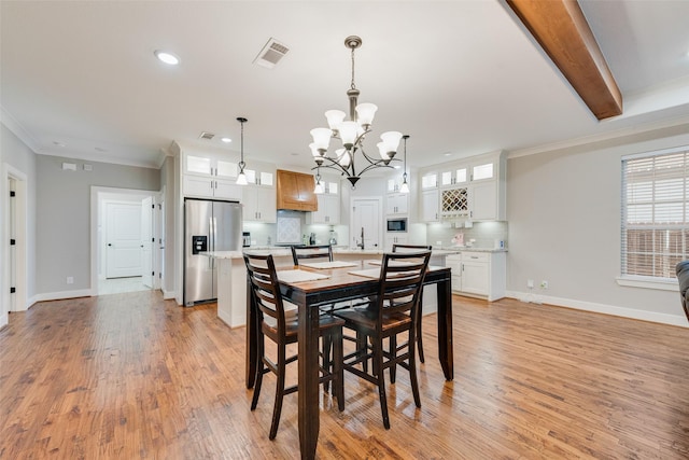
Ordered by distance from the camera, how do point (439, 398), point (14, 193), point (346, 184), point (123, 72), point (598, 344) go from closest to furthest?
point (439, 398)
point (123, 72)
point (598, 344)
point (14, 193)
point (346, 184)

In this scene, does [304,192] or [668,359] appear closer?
[668,359]

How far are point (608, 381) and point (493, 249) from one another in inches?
114

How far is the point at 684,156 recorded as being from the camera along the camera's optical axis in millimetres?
3680

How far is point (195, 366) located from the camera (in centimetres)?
258

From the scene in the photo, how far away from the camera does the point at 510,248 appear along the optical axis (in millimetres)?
5266

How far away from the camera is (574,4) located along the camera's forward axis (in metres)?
2.05

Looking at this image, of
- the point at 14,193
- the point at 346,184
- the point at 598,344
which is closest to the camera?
the point at 598,344

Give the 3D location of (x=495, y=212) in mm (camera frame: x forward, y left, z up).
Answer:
(5125, -2616, 298)

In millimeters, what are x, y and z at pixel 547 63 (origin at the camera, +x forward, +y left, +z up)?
(2441, -1672, 1375)

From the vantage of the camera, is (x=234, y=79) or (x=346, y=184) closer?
(x=234, y=79)

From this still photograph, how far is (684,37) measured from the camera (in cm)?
247

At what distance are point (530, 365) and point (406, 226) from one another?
387 cm

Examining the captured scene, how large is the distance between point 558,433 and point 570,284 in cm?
363

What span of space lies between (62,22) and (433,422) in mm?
3561

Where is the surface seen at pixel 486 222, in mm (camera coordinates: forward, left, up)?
(5523, -2638, 140)

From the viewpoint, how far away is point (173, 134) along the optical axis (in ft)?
13.9

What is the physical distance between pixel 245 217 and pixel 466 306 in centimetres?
412

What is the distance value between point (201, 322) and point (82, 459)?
2.36m

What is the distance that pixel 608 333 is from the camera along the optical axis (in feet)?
11.2

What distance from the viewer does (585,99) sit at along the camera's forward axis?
3.24 meters

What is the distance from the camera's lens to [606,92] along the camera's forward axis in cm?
300
